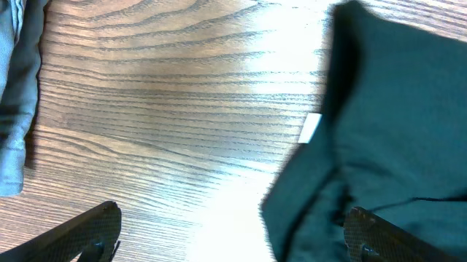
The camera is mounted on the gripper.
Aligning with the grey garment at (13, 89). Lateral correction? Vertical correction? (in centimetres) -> The planar move that aligns the end effector with the grey garment at (13, 89) is 16.1 centimeters left and 2.4 centimeters up.
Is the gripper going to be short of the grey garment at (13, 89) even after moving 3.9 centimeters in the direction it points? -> yes
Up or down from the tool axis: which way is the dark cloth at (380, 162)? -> In the gripper's own frame, pointing straight at the dark cloth at (380, 162) requires the gripper to move down.
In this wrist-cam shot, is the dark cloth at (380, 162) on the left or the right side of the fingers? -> Compared with the jaws, the dark cloth at (380, 162) is off to the right.
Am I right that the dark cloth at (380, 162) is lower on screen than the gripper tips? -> No.
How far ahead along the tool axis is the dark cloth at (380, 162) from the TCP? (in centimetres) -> Measured along the approach axis, the fingertips are short of the dark cloth at (380, 162) by 9.7 centimeters.
